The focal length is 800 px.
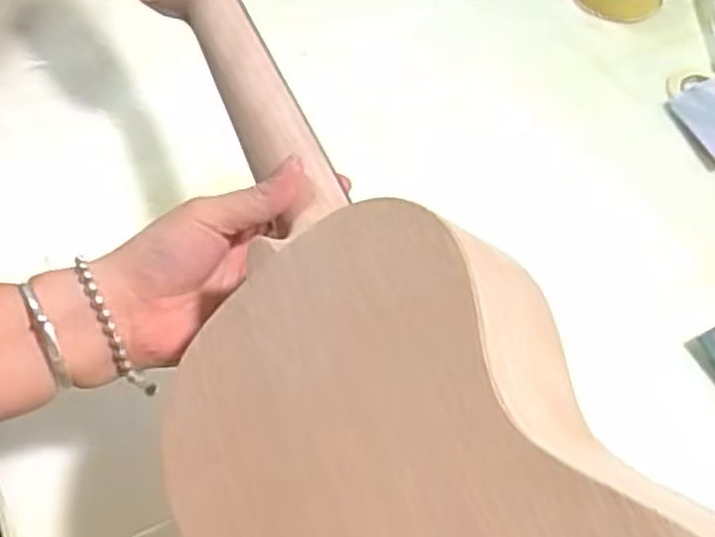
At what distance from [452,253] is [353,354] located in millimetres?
47

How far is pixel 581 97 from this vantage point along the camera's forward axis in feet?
2.026

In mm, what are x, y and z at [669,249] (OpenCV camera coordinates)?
(213, -13, 553)

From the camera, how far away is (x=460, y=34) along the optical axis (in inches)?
25.63

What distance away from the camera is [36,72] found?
0.612 metres

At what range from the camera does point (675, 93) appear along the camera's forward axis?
630 millimetres

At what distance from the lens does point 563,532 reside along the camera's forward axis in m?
0.210

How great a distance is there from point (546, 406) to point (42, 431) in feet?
1.054

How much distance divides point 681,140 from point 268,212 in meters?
0.376

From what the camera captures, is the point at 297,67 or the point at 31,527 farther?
the point at 297,67

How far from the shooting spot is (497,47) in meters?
0.641

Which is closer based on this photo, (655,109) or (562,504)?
(562,504)

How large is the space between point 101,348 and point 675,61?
51.2 centimetres

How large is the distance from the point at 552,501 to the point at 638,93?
485mm

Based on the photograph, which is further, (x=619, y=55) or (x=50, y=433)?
(x=619, y=55)

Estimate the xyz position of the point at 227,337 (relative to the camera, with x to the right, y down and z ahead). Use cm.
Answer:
(-5.1, 2.7, 31.3)

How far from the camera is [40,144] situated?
1.923 feet

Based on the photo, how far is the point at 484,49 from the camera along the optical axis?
2.100 ft

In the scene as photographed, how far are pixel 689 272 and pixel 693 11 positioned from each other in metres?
0.261

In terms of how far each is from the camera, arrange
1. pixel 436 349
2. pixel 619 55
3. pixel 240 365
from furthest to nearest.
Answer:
pixel 619 55 → pixel 240 365 → pixel 436 349

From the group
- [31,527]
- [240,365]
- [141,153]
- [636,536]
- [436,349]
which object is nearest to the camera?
[636,536]

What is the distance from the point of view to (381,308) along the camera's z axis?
264mm

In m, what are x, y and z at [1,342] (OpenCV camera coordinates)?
(-0.147, 0.030, 0.329)
